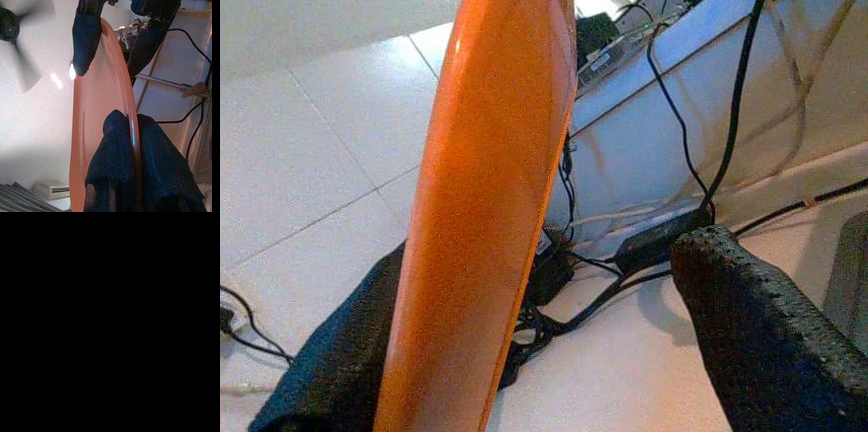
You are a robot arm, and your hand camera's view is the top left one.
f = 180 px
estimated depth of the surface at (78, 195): 24.7 centimetres
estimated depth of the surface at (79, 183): 25.2 centimetres
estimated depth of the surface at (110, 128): 7.7 centimetres
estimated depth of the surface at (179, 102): 59.3 centimetres
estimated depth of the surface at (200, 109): 54.8 centimetres
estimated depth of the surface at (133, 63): 19.0 centimetres
